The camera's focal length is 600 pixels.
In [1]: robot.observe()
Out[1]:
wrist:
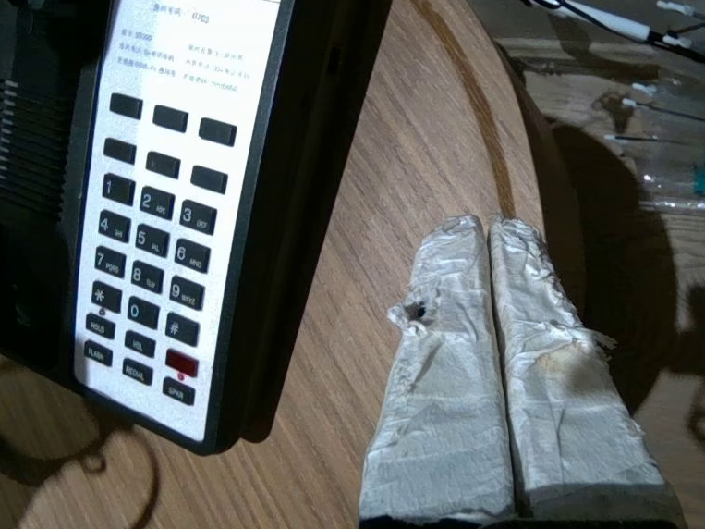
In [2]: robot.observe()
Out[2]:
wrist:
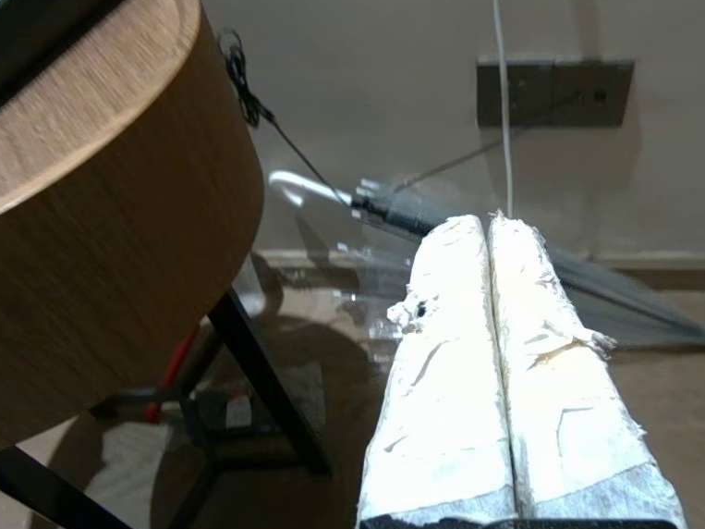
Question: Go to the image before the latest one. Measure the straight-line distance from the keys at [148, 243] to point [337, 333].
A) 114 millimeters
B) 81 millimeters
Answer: B

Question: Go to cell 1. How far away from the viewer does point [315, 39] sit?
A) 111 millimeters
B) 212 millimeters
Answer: B

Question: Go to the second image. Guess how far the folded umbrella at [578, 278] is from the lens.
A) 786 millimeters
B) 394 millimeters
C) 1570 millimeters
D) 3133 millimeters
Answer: A

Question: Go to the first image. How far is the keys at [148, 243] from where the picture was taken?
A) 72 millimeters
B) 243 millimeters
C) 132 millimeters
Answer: B

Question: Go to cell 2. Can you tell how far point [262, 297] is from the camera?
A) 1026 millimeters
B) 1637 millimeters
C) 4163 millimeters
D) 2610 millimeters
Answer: A

